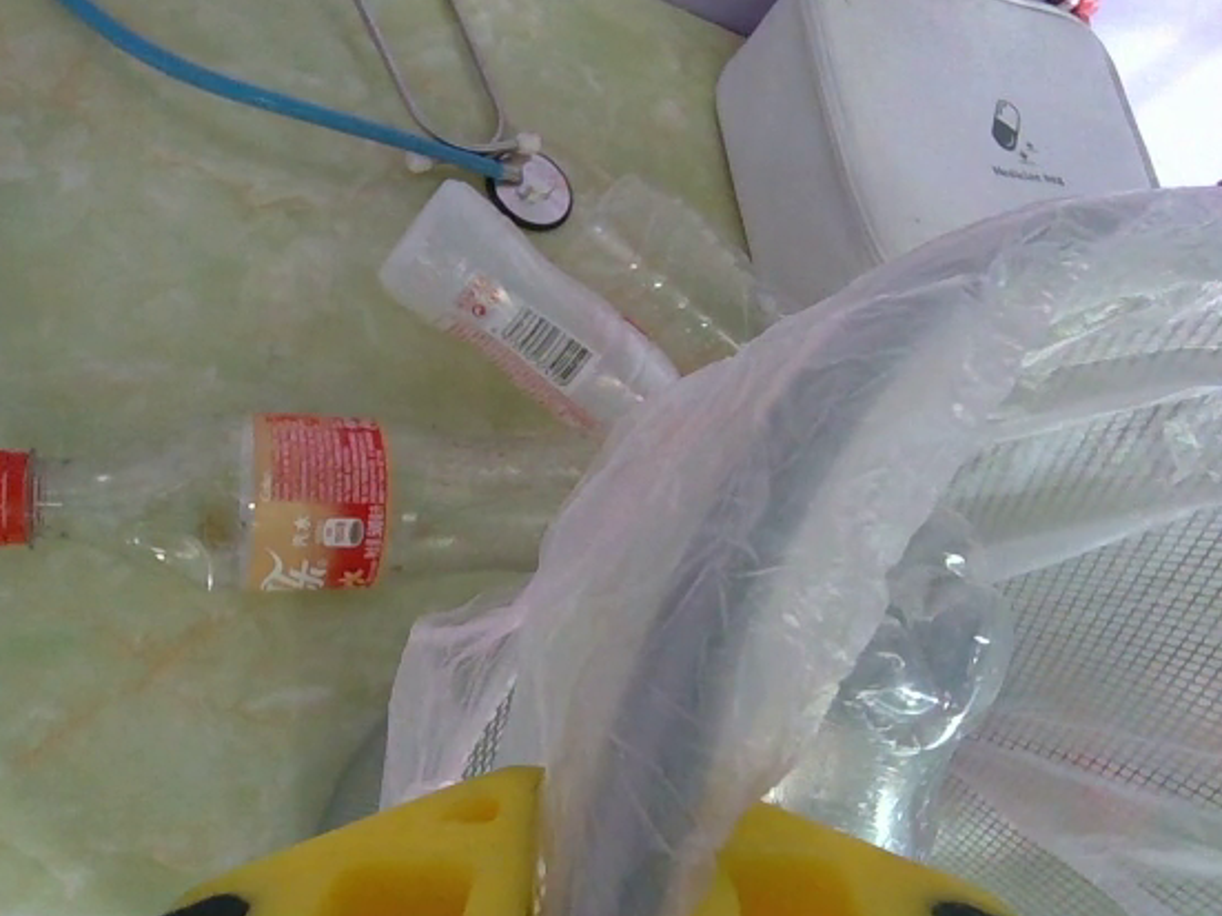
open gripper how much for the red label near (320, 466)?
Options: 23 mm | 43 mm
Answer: 43 mm
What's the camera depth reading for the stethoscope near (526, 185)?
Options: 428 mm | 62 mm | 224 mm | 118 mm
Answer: 428 mm
